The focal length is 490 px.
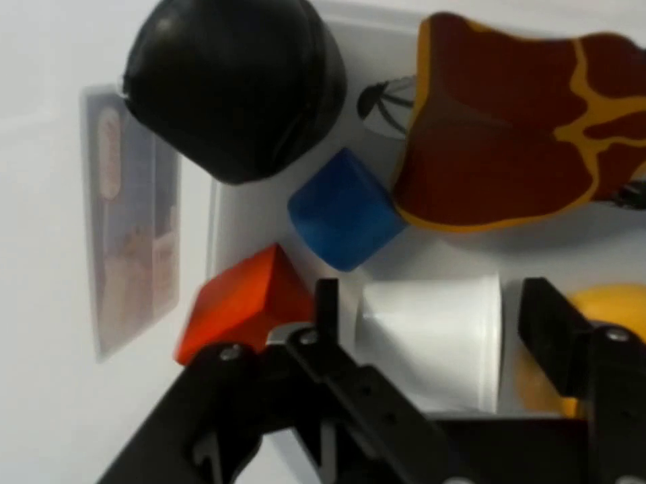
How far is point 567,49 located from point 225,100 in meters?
0.090

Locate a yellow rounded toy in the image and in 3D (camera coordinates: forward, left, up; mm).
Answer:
(643, 314), at (157, -105, -24)

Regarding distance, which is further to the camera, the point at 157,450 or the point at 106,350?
the point at 106,350

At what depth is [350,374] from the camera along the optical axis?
10.0 cm

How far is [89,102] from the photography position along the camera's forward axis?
137 mm

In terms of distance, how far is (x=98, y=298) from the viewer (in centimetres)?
15.5

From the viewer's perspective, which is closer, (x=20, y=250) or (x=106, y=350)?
(x=106, y=350)

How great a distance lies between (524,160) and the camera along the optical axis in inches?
5.52

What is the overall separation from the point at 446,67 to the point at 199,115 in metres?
0.068

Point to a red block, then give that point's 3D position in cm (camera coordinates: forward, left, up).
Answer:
(246, 303), at (16.9, 2.6, -2.1)

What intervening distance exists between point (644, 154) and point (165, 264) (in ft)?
0.512

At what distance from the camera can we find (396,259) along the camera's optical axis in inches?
7.26

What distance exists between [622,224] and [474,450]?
0.114 meters

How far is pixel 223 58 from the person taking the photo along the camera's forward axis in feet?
0.392

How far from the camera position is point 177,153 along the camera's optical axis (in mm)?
168

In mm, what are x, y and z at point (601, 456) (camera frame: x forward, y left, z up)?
(73, -42, -32)

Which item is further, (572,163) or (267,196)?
(267,196)

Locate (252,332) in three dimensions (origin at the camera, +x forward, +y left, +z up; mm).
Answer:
(165, 23, -30)

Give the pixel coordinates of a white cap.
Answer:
(428, 349)

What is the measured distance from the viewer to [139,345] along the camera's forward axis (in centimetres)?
22.9
